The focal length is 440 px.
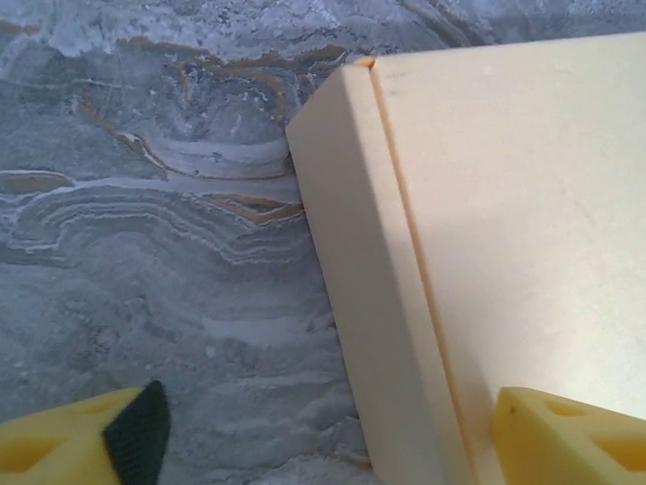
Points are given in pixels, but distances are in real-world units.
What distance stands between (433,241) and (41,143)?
0.298ft

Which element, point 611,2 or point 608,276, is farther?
point 611,2

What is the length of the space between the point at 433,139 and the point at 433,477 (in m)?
0.072

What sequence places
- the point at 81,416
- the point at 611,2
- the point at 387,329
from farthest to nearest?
the point at 611,2 > the point at 387,329 > the point at 81,416

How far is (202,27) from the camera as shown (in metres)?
0.117

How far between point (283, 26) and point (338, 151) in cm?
5.3

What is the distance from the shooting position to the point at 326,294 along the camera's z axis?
0.404 feet

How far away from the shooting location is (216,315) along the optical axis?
0.111 meters

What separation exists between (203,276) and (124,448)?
0.148 feet

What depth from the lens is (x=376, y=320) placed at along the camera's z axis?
0.100 meters

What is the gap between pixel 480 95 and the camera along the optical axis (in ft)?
0.329

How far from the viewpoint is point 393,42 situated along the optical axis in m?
0.140

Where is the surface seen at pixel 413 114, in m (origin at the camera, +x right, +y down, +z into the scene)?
(0.019, -0.027, 0.093)

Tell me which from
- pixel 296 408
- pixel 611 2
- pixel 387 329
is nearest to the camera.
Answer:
pixel 387 329

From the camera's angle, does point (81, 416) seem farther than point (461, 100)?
No

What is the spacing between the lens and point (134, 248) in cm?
10.5

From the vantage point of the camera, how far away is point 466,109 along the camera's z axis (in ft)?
0.322

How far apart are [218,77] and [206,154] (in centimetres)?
2.1

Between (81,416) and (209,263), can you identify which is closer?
(81,416)

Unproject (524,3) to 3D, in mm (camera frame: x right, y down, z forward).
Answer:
(76, -90, 165)

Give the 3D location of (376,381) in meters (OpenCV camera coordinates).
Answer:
(0.013, 0.034, 0.107)

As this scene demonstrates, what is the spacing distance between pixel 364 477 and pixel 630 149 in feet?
0.381

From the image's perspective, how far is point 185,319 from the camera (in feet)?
0.355
